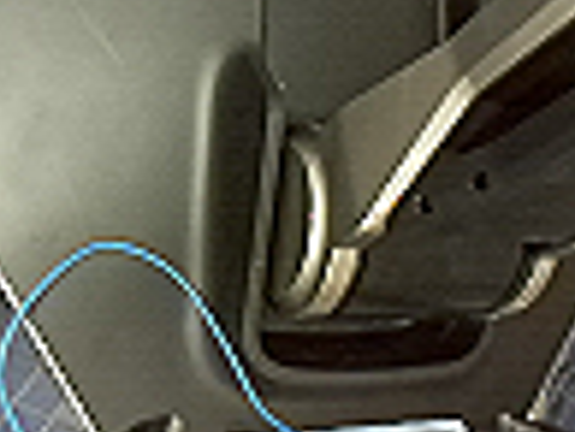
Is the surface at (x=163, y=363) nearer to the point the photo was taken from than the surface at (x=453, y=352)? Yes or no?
yes
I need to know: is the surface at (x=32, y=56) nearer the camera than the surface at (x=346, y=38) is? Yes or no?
yes
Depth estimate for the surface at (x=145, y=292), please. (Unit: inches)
13.5
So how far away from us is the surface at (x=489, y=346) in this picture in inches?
18.2
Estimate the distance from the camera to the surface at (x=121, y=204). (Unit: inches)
13.3
